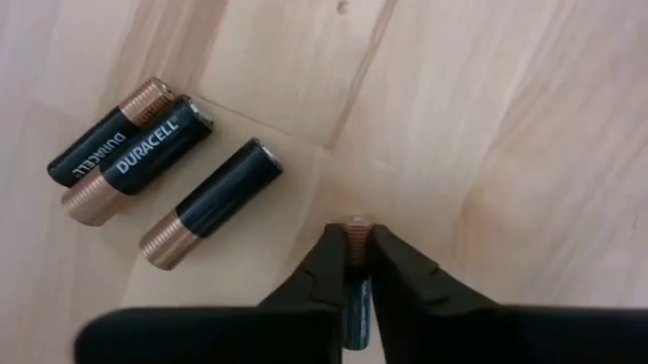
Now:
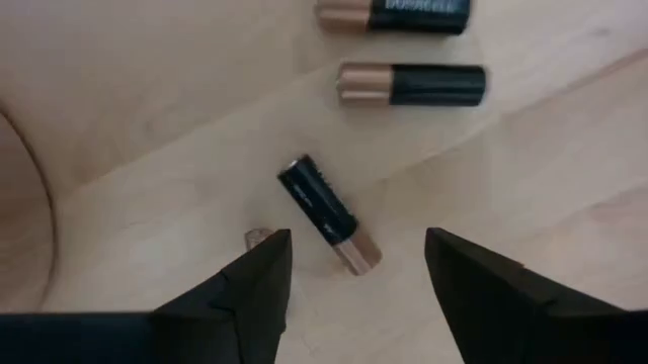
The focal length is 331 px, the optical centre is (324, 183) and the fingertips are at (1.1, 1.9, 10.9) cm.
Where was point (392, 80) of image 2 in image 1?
[183, 224]
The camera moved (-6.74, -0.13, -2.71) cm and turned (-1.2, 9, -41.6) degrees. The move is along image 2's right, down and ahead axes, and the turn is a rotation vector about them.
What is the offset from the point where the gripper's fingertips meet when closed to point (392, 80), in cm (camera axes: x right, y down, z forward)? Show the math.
Same point in image 1: (183, 224)
Lens distortion: small
Corrected for the turn = (183, 224) rotated by (1.2, -9, 41.6) degrees = (133, 89)
Disparity in x = 133 − 392 = -259 px
Pixels from centre = 133 − 324 = -191 px
Depth = (focal length × move right − pixels from centre × move ahead) / disparity = (331 × (-6.74) − (-191) × (-2.71)) / (-259) = (-2230.94 − 517.61) / (-259) = -2748.55 / (-259) = 10.6 cm
Right of the camera = (x − centre x) × depth / focal length = (392 − 324) × 10.6 / 331 = 2.2 cm
Down from the camera = (y − centre y) × depth / focal length = (80 − 183) × 10.6 / 331 = -3.3 cm
From the fingertips = (right, down, depth) − fingertips = (2.2, -3.3, 10.6) − (1.1, 1.9, 10.9) = (1.1, -5.2, -0.3) cm
Would the fingertips close on that exact spot? no
